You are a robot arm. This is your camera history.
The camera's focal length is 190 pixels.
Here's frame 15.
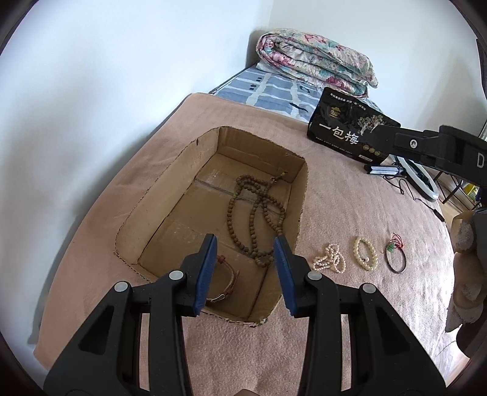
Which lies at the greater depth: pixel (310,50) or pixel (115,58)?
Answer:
Pixel (310,50).
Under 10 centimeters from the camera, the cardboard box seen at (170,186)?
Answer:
No.
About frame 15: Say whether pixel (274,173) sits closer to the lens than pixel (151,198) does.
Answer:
No.
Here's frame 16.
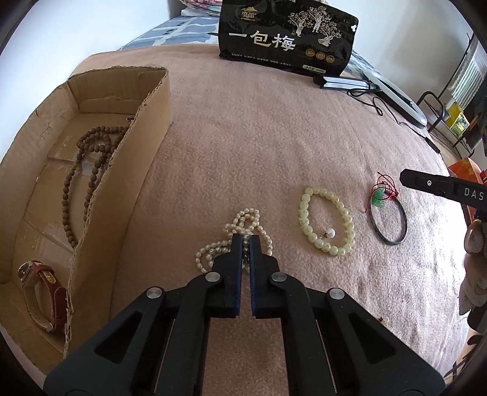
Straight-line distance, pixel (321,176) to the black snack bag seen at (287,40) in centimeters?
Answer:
About 24.6 centimeters.
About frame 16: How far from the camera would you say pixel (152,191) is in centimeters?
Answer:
About 14.3 centimeters.
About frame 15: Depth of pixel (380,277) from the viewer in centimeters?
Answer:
About 23.7 centimeters.
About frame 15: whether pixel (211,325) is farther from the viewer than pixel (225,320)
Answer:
Yes.
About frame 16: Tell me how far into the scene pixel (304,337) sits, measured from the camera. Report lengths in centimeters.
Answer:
About 4.2 centimeters.
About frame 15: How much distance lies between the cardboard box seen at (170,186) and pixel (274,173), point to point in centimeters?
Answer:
About 18.0 centimeters.
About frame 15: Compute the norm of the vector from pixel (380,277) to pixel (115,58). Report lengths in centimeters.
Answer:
About 57.3 centimeters.
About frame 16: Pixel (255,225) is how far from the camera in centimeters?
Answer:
About 14.1 centimeters.
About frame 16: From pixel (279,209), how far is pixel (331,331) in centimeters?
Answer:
About 11.0 centimeters.
